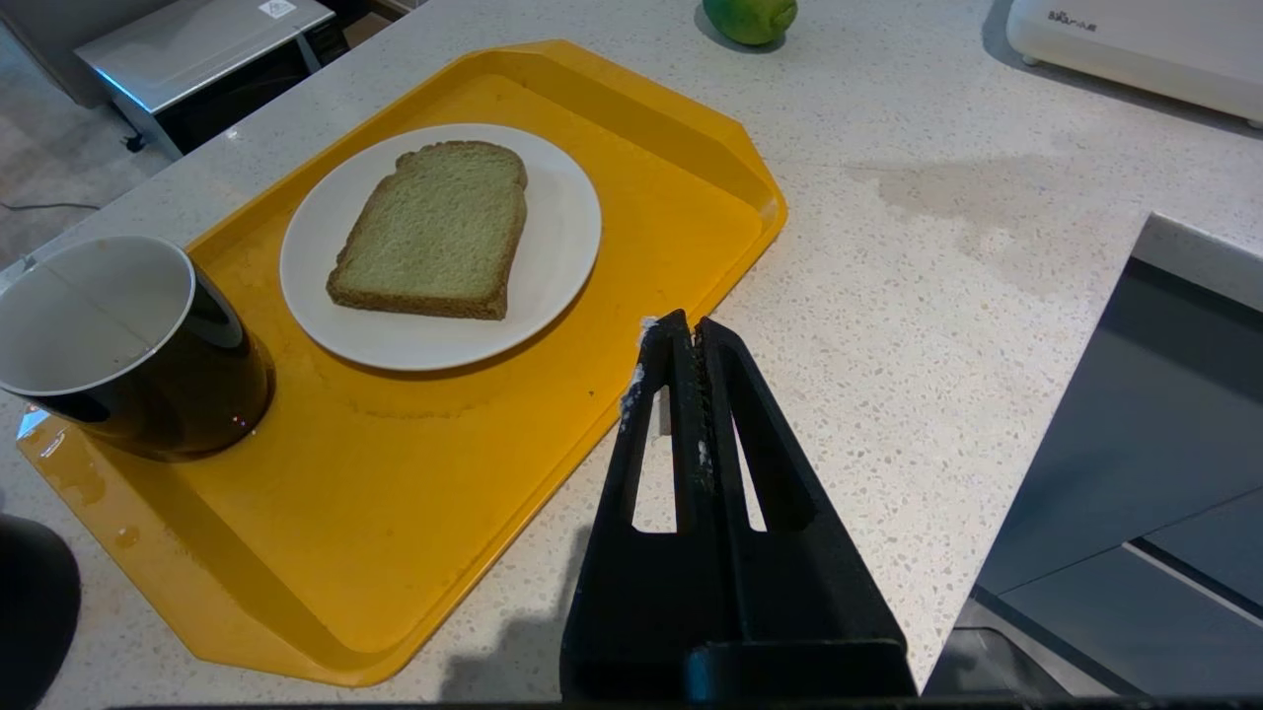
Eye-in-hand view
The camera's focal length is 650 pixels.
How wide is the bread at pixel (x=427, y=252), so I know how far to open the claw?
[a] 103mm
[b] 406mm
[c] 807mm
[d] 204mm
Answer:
[a]
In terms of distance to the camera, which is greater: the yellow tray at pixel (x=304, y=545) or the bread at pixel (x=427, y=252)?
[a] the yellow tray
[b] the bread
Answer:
[b]
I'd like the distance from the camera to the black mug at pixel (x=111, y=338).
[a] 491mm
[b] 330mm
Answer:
[b]
